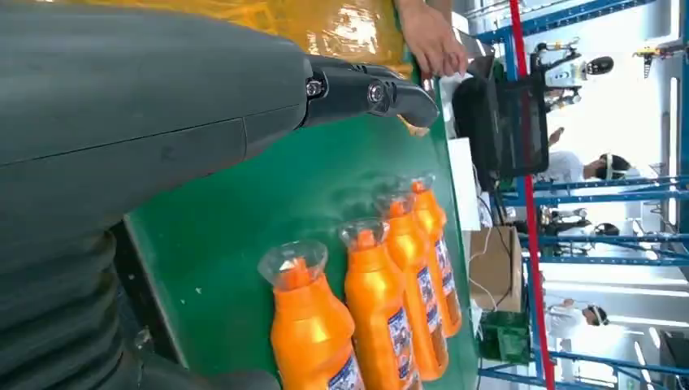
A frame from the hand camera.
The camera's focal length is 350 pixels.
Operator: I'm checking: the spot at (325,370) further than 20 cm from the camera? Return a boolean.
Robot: True
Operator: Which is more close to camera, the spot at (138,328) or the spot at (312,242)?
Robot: The spot at (138,328)
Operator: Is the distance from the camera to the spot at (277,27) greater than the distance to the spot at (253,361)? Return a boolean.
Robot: True
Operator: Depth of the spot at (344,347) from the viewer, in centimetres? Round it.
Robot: Approximately 33 cm
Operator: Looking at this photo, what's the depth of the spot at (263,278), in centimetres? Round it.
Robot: Approximately 33 cm
